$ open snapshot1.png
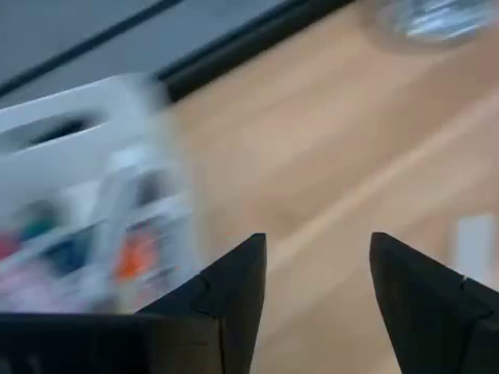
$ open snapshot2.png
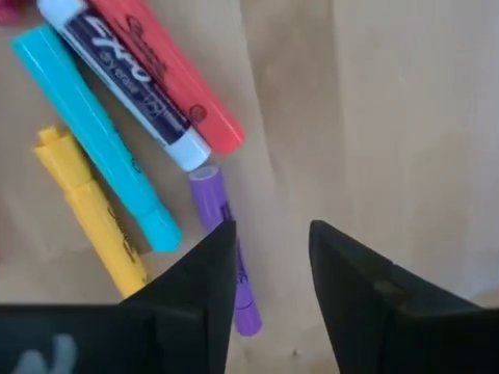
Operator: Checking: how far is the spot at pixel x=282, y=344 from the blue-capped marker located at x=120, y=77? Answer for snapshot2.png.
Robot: approx 20.5 cm
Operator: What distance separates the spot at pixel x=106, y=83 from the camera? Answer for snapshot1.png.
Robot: That's 20.2 cm.
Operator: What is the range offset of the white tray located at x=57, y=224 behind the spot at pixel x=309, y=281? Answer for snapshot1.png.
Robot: by 3.5 cm
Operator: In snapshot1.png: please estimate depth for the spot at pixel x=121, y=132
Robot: I'd estimate 23.7 cm.
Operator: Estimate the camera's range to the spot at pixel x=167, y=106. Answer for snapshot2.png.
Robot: The depth is 14.4 cm.
